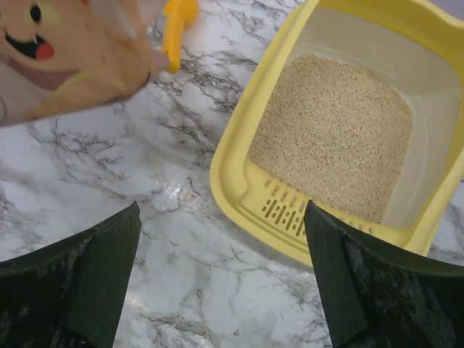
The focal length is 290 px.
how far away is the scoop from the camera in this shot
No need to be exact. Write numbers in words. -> four hundred thirty-one millimetres
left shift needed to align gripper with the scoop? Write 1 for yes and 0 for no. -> 1
